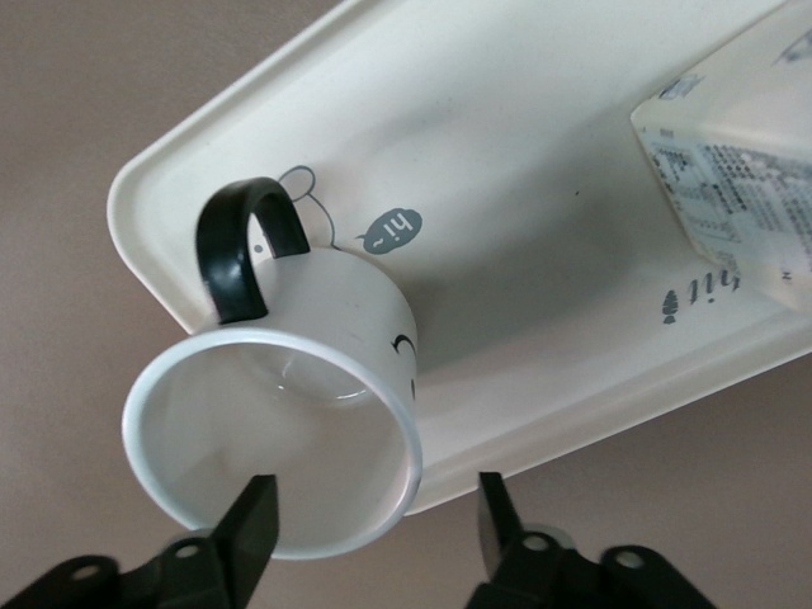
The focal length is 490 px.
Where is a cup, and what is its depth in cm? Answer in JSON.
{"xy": [317, 381], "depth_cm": 24.2}
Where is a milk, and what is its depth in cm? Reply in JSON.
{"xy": [749, 165], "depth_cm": 13.5}
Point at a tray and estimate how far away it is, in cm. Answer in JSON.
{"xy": [533, 114], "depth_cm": 19.0}
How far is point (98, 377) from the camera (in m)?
0.254
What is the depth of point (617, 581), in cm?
9.8
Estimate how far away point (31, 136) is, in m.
0.201
